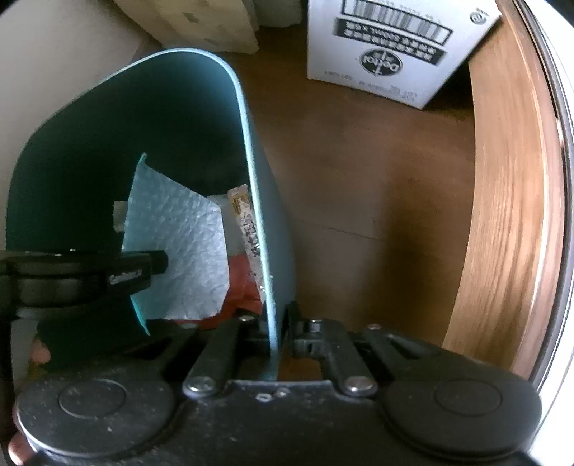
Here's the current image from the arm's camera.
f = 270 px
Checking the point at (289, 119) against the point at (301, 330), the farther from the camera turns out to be the point at (289, 119).
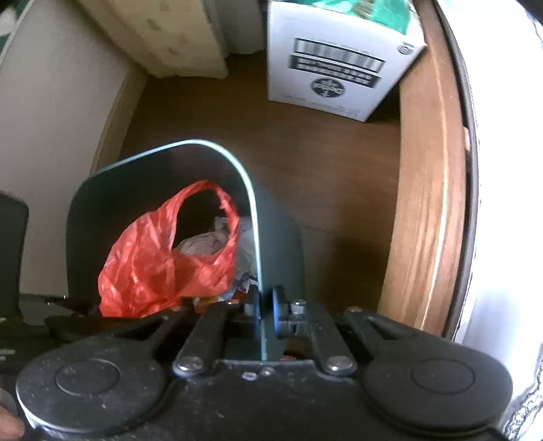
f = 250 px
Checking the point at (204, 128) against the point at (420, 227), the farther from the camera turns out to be the point at (204, 128).
